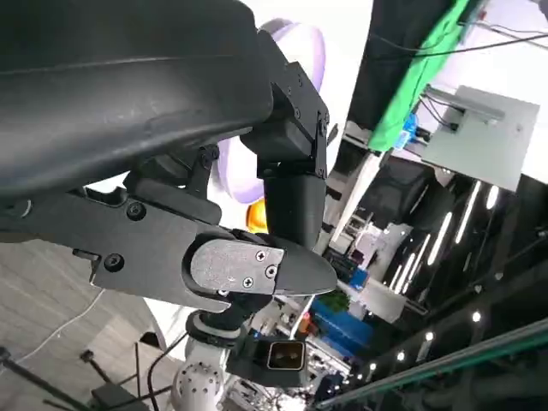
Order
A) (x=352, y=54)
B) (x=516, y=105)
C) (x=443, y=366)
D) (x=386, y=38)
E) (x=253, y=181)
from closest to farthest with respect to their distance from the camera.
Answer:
1. (x=253, y=181)
2. (x=352, y=54)
3. (x=386, y=38)
4. (x=516, y=105)
5. (x=443, y=366)

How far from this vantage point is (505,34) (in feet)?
5.902

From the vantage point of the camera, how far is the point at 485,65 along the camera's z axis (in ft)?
6.333

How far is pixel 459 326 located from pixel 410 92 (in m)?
3.729

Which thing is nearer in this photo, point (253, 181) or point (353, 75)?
point (253, 181)

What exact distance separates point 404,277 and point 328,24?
16.924 feet

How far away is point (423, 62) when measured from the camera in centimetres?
82.6

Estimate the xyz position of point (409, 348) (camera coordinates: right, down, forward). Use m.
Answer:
(1.734, 1.877, 4.433)

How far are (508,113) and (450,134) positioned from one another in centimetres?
27.2

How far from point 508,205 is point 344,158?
3701 millimetres

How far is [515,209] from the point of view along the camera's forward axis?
12.851 feet

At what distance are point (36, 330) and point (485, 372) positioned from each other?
3226 mm

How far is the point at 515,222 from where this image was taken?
380.2 cm

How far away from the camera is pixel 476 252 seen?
14.548 feet

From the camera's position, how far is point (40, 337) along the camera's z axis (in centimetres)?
130.6

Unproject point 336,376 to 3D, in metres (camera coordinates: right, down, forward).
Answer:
(0.894, 2.610, 5.143)

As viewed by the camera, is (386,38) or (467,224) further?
(467,224)

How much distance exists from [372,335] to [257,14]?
220.00 inches

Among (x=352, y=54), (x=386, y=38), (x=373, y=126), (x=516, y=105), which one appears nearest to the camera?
(x=352, y=54)

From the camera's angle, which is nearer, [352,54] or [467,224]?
[352,54]

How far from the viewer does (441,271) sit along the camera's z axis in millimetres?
4717

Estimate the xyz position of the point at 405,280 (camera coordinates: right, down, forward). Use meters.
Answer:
(1.908, 1.112, 5.063)

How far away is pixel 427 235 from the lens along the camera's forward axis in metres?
4.969
